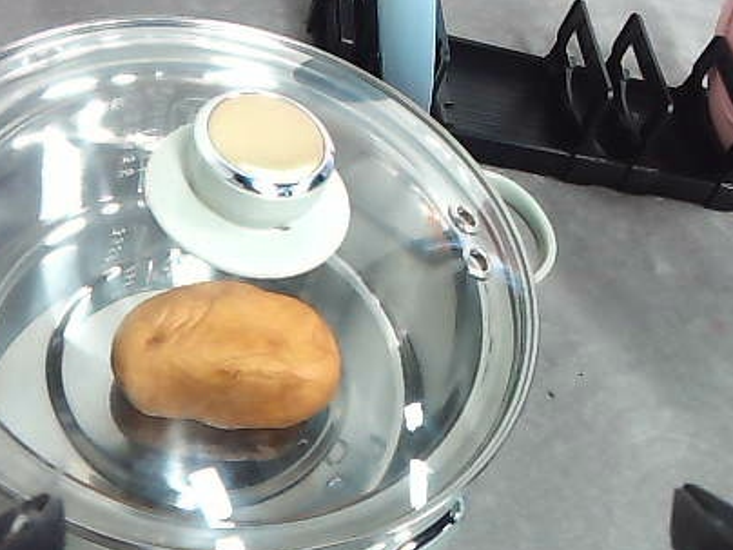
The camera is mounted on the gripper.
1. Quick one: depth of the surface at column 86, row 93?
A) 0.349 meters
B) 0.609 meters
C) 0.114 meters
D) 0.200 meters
A
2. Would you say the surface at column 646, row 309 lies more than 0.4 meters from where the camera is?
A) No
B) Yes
B
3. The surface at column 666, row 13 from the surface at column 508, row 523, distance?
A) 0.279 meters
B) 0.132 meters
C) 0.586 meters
C
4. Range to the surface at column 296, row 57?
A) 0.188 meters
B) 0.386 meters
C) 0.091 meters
B
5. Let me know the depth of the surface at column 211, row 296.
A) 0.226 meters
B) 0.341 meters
B
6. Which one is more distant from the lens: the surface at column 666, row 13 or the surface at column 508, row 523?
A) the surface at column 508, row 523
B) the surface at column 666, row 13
B
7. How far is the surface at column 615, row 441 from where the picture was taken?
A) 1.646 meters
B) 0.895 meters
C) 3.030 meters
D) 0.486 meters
D
